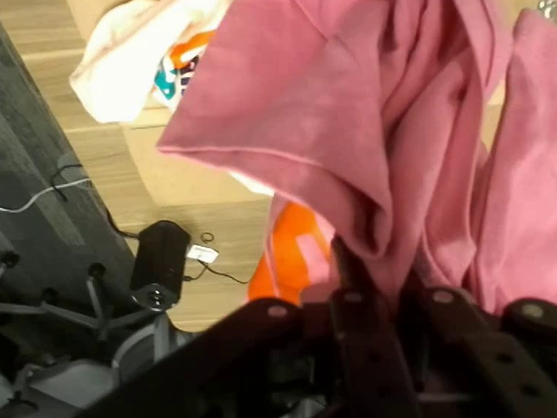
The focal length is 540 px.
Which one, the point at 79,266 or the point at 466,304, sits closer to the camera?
the point at 466,304

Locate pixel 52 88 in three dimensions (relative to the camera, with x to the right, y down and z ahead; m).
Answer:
(-0.397, -0.212, 0.941)

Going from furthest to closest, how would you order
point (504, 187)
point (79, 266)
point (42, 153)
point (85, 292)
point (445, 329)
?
point (85, 292)
point (79, 266)
point (42, 153)
point (504, 187)
point (445, 329)

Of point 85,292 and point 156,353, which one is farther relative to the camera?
point 85,292

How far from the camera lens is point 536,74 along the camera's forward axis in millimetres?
154

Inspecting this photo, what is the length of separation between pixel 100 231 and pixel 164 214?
1394 mm

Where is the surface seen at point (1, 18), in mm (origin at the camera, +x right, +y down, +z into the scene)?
(-437, -300, 841)

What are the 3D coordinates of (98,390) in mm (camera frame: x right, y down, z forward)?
(-847, 853, 2545)

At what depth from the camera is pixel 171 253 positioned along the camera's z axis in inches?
46.50

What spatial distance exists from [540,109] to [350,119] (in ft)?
0.17

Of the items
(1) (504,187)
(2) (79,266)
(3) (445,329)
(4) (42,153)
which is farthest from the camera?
(2) (79,266)

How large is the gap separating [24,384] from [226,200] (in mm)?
2315

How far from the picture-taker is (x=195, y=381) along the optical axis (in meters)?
0.10

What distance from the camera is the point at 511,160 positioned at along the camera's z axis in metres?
0.15

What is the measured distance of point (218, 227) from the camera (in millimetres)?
1247

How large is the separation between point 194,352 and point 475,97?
105 mm

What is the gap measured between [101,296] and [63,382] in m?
0.45

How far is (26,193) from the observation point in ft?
7.51

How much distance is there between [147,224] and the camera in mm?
1235

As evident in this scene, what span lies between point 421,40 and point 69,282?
114.87 inches

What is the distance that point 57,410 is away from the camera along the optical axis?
2.77m

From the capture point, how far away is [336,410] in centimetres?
9.3

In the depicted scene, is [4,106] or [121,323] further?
[121,323]
